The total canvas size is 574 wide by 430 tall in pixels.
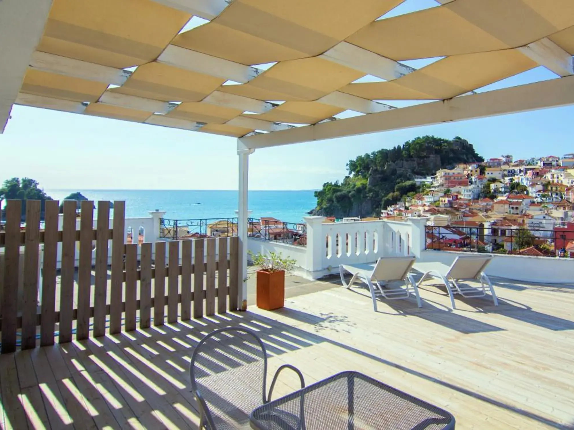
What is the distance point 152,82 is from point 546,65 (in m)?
2.91

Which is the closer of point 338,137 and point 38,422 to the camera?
point 38,422

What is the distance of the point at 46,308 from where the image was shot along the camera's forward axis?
4.46 m

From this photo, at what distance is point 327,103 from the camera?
383 centimetres

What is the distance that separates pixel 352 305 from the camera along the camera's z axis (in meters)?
5.66

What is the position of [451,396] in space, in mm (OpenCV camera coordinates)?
(1228, 1352, 2927)

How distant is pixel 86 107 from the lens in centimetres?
442

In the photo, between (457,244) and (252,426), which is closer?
(252,426)

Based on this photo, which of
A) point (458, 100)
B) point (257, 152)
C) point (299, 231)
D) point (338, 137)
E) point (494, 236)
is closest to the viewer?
point (458, 100)

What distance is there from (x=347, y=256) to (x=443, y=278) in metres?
2.56

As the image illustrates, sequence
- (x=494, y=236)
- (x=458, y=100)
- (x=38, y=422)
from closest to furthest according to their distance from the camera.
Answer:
(x=38, y=422) → (x=458, y=100) → (x=494, y=236)

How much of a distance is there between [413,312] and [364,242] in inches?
121

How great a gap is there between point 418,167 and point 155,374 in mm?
37927

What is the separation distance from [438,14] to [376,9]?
34cm

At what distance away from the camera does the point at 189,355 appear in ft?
13.1

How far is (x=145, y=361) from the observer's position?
12.8ft

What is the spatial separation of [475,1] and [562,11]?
48cm

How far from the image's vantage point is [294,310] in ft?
18.1

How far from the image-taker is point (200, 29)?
2.46 meters

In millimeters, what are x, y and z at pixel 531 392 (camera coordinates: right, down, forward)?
(1862, 1351, 2915)

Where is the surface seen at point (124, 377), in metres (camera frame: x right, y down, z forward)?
(-1.31, 1.34, 3.59)

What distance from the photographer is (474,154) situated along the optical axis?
139 ft

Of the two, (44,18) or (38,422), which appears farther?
(38,422)
